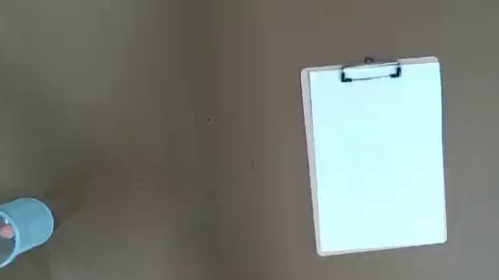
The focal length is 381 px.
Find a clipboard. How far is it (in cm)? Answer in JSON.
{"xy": [377, 156], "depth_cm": 61.4}
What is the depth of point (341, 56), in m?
0.599
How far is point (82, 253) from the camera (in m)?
0.625
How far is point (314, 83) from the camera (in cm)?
60.0
